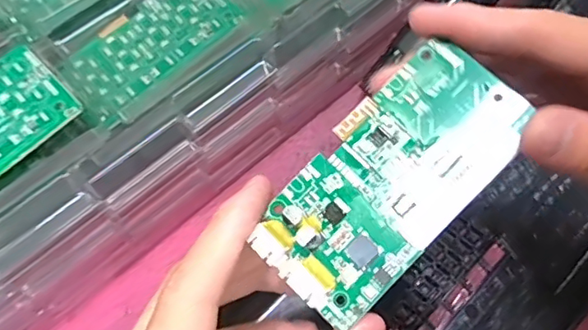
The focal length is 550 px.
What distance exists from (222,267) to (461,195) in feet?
0.26

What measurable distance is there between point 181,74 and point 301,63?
0.253 feet

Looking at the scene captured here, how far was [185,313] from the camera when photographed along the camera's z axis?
6.49 inches

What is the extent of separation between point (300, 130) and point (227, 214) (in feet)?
0.53

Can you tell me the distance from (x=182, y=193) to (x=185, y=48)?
3.04 inches

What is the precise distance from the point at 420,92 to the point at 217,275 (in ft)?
0.29

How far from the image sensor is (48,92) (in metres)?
0.27

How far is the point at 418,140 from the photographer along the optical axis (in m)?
0.18

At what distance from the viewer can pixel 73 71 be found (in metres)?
0.30

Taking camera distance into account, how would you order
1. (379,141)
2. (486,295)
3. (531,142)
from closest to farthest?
(531,142)
(379,141)
(486,295)

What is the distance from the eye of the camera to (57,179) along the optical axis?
0.910 feet

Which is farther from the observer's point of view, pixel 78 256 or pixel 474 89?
pixel 78 256

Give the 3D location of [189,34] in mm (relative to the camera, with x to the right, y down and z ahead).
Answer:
(-51, -67, 303)

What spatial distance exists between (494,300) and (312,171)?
15.3 cm

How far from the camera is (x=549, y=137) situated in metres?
0.16

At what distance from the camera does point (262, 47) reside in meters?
0.30

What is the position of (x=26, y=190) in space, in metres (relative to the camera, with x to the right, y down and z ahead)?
(-0.117, 0.012, 0.274)

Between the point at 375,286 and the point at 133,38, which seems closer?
the point at 375,286

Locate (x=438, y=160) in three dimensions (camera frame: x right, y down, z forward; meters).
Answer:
(0.048, -0.002, 0.177)

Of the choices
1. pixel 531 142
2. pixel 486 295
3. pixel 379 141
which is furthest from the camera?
pixel 486 295

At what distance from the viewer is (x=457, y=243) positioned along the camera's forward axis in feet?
0.96

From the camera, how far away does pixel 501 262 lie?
289mm

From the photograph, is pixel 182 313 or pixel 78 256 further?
pixel 78 256
